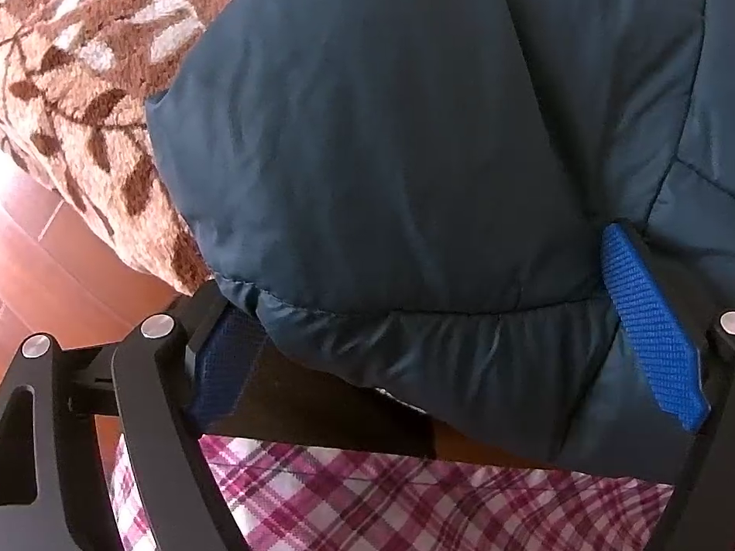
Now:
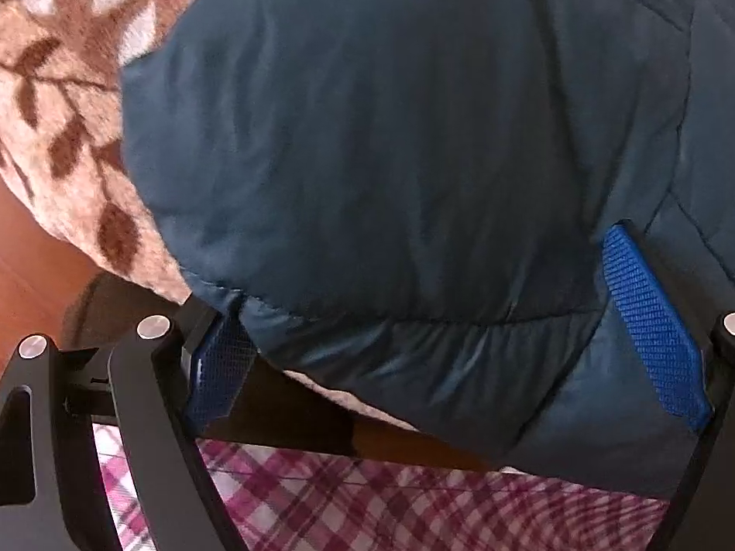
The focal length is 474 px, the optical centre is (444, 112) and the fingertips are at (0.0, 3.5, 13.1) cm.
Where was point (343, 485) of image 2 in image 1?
[409, 485]
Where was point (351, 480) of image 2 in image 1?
[419, 480]
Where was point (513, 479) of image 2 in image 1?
[599, 478]
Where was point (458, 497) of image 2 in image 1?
[539, 496]
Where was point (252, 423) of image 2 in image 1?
[318, 426]
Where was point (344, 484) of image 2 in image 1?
[410, 483]
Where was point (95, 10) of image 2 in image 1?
[153, 59]
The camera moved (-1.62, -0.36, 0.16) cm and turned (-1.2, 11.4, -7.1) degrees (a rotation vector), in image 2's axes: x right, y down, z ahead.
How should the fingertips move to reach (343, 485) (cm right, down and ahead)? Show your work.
Same point in image 1: (409, 485)
Lens distortion: too large to triangulate
Estimated depth ≈ 11.2 cm
Right of the camera ≈ -3.2 cm
Down from the camera ≈ 11.8 cm
Offset = (right, down, depth) - fingertips = (-3.2, 11.8, 11.2) - (0.0, 3.5, 13.1) = (-3.2, 8.3, -1.9) cm
If I closed now, would that point be between the fingertips? no
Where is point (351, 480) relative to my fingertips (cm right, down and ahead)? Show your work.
Same point in image 1: (419, 480)
Lens distortion: too large to triangulate
Estimated depth ≈ 11.6 cm
Right of the camera ≈ -3.0 cm
Down from the camera ≈ 11.9 cm
Offset = (right, down, depth) - fingertips = (-3.0, 11.9, 11.6) - (0.0, 3.5, 13.1) = (-3.0, 8.4, -1.5) cm
If I closed now, would that point be between the fingertips? no
